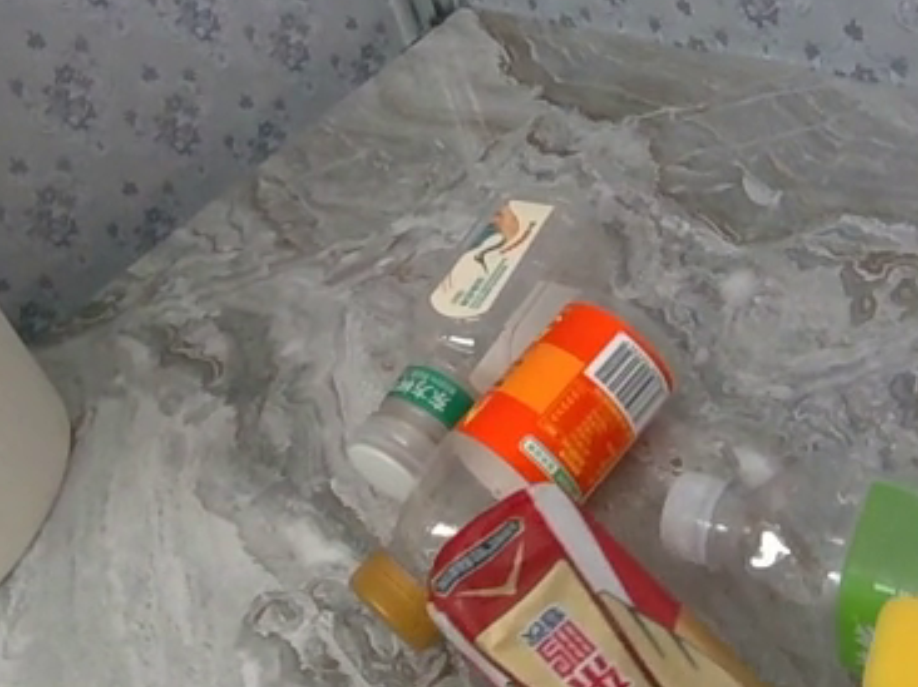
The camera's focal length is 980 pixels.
Query: Measuring the gap starting at the orange-labelled bottle near (563,407) and ending at the gripper, which direction would the ruler point, from the camera's view, right or left?
[A] right
[B] left
Result: [B]
Query: Split the photo with one vertical cut so the orange cap near (392,597) and the orange-labelled bottle near (563,407) land in different parts: is the orange cap near (392,597) in the left or right part?
[A] right
[B] left
Result: [B]
Query: If each object's y is its pixel distance from the top edge of the image, which is nearer zero, the orange-labelled bottle near (563,407) or the orange cap near (392,597)?
[A] the orange cap
[B] the orange-labelled bottle
Result: [B]
Query: Claim one: the white cap near (696,517) sits left of the orange cap near (392,597). Claim two: the white cap near (696,517) sits right of the orange cap near (392,597). Which claim is false, the first claim or the second claim?
[A] the second claim
[B] the first claim
Result: [B]
